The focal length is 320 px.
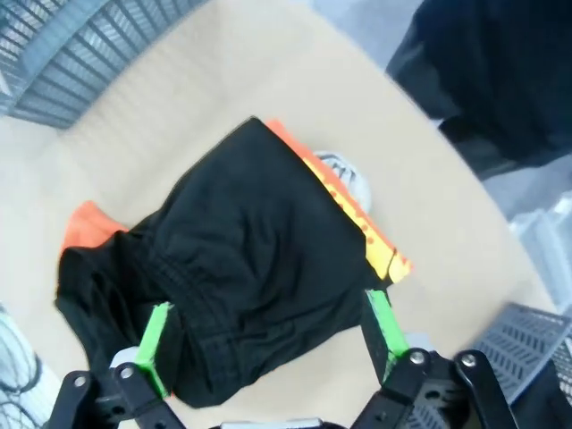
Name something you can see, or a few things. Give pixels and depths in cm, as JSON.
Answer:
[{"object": "bottoms", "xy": [240, 276], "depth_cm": 23.7}]

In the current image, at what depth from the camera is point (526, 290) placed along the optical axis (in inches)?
13.70

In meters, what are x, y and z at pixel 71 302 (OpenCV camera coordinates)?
(-0.198, 0.074, 0.250)

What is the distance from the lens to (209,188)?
0.247 metres

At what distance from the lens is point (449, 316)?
347 mm

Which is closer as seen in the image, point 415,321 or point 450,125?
point 415,321

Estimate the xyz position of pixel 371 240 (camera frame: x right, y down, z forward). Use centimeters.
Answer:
(7.2, 1.5, 26.8)

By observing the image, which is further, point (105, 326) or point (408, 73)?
point (408, 73)

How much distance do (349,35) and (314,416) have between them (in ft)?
4.398

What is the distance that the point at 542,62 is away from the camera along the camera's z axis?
24.8 centimetres

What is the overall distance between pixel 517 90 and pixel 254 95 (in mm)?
330

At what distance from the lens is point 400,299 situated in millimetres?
346

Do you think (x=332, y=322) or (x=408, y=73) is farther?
(x=408, y=73)

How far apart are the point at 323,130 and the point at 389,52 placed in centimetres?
112.8

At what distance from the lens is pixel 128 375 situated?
0.088 metres

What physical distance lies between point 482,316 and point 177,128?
0.431 m

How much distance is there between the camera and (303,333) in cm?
25.3

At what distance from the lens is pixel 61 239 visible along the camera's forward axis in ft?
1.118
